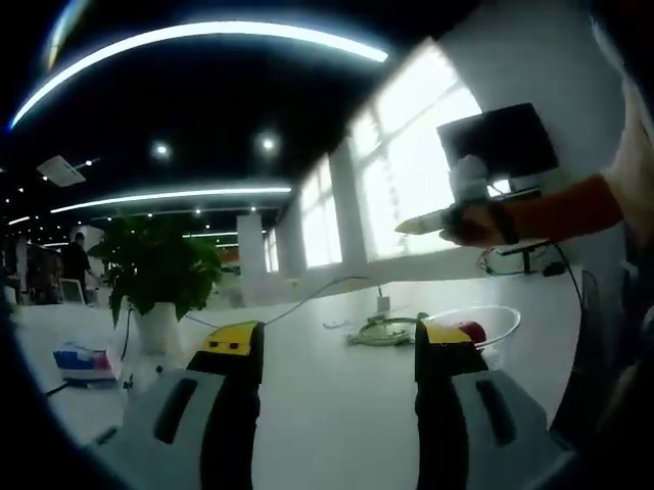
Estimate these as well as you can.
[request] From where this photo was taken, how far away is the spot at pixel column 336, row 236? (in m) Format: JSON
[reply] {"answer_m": 3.20}
[request] please estimate depth for the spot at pixel column 359, row 120
(in m) Format: JSON
[reply] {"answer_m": 2.48}
[request] Which lies at a shorter distance from the camera: the spot at pixel column 289, row 323 or the spot at pixel column 411, row 136? Format: JSON
[reply] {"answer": "spot at pixel column 289, row 323"}
